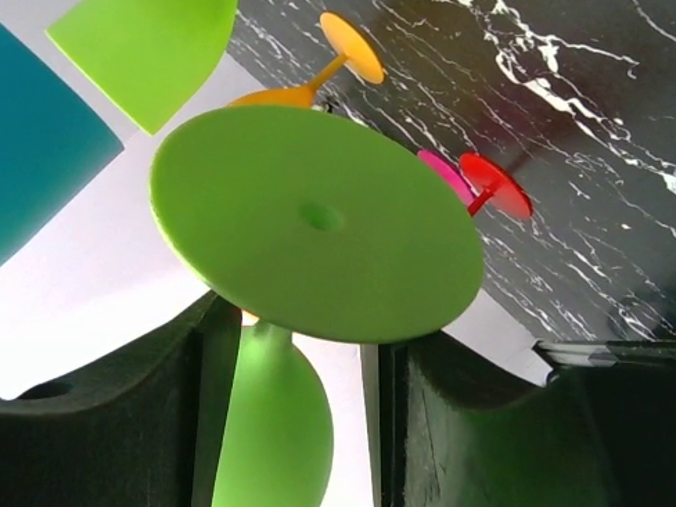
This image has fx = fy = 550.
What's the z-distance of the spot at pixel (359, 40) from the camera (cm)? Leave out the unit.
42.2
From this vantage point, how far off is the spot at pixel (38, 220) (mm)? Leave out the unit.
148
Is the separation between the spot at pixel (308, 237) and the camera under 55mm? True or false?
False
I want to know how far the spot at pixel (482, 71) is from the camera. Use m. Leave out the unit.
0.315
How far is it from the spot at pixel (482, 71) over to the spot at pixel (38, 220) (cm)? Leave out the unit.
25.6
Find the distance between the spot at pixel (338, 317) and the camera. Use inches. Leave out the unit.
3.8
